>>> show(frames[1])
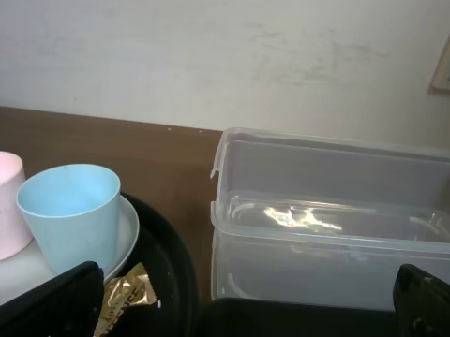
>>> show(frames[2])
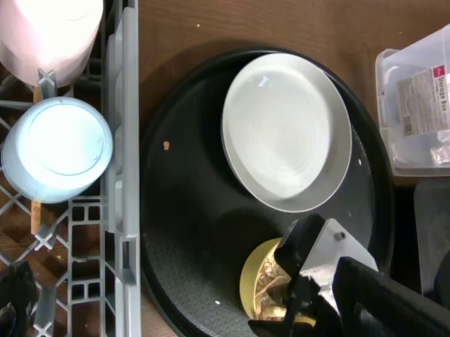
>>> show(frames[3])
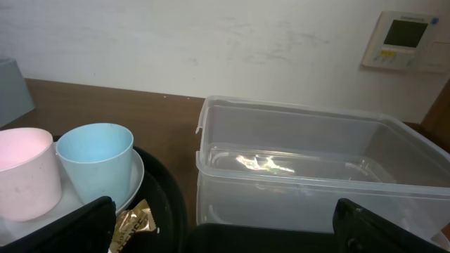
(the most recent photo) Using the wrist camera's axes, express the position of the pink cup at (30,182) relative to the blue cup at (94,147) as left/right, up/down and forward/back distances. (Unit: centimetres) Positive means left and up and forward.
[3.7, -3.2, -5.4]
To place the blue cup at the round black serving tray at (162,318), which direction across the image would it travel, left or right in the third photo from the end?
right
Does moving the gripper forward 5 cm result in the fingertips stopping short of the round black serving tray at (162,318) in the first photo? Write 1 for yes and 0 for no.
1
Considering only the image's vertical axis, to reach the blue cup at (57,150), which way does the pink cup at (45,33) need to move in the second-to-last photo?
down
